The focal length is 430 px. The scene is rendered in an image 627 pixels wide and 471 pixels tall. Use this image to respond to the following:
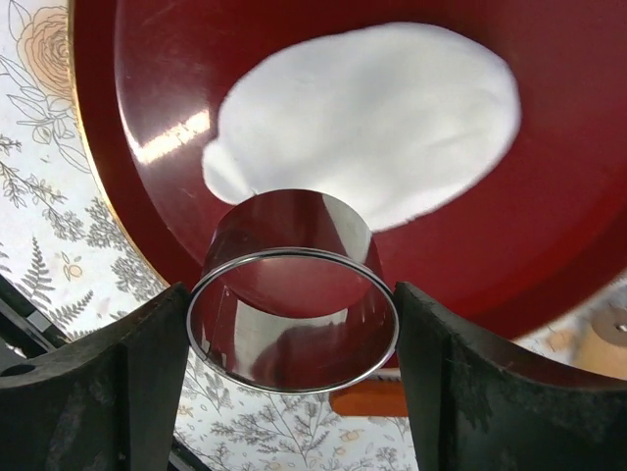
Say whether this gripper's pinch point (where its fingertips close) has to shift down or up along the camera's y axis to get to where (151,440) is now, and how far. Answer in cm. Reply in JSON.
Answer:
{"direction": "down", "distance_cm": 3.1}

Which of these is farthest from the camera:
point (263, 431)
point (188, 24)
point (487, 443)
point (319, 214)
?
point (263, 431)

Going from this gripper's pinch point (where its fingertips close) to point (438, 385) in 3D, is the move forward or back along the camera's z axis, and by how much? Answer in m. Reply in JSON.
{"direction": "back", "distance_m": 0.047}

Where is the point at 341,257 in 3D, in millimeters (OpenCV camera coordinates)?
(7, 6, 114)

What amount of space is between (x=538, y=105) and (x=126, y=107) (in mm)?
201

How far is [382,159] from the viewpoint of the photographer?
211 millimetres

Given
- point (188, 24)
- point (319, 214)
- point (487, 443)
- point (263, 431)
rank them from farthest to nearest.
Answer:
1. point (263, 431)
2. point (188, 24)
3. point (319, 214)
4. point (487, 443)

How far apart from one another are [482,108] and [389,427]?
245mm

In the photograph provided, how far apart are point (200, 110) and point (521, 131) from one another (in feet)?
0.53

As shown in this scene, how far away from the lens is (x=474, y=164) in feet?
0.67

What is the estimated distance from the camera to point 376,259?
133mm

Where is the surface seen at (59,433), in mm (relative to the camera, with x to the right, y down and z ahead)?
(-40, 31, 64)

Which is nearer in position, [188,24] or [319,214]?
[319,214]

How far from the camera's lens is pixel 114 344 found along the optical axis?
0.09 m

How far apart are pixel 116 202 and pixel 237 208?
0.09m

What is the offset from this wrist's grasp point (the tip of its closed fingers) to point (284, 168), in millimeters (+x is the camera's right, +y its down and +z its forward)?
(-7, -54, 65)

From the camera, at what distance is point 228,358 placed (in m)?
0.15

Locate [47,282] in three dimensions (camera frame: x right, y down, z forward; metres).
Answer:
(-0.156, 0.027, 0.239)

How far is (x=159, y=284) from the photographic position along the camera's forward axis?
24.7 cm

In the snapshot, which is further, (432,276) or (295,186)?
(432,276)

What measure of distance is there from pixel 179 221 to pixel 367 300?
0.392 feet

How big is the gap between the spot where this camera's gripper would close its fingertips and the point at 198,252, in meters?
0.10

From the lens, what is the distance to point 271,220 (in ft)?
0.42

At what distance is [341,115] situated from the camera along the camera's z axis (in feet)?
0.66

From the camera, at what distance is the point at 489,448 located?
76mm

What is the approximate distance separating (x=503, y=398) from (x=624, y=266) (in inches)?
8.63

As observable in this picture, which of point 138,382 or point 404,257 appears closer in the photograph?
point 138,382
